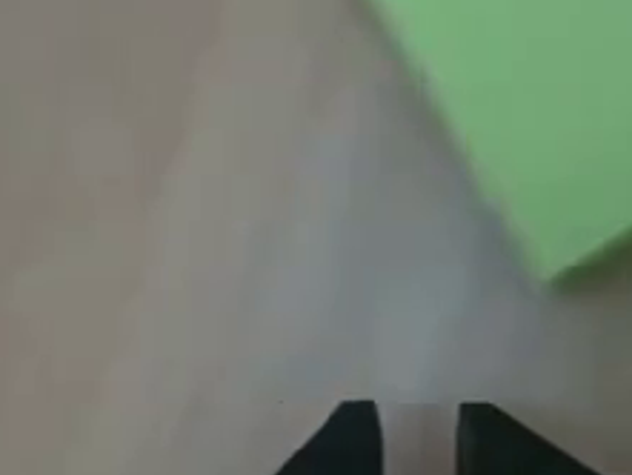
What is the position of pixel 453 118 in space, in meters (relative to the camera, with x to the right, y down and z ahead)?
(0.016, -0.014, 0.110)

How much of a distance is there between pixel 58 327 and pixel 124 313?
0.45 inches

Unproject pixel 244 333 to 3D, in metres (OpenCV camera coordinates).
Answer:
(-0.010, 0.014, 0.130)

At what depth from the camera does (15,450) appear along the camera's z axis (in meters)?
0.14

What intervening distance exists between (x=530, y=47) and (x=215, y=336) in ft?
0.19

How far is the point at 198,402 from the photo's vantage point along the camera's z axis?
131 mm

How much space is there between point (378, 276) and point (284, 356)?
0.68 inches

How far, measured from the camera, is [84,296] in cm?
13.9

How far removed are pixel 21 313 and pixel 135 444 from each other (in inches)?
1.11

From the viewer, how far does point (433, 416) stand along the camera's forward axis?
0.12 m

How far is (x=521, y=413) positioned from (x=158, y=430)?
51 mm

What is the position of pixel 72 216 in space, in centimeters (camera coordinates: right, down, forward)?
(-3.7, -0.3, 14.2)

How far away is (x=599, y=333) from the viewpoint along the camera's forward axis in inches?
4.52

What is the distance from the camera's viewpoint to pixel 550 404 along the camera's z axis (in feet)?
0.38

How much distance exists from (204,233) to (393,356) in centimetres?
3.3

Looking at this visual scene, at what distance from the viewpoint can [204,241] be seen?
0.13m

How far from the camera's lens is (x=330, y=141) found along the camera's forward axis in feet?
0.43

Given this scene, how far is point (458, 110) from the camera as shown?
10.9cm
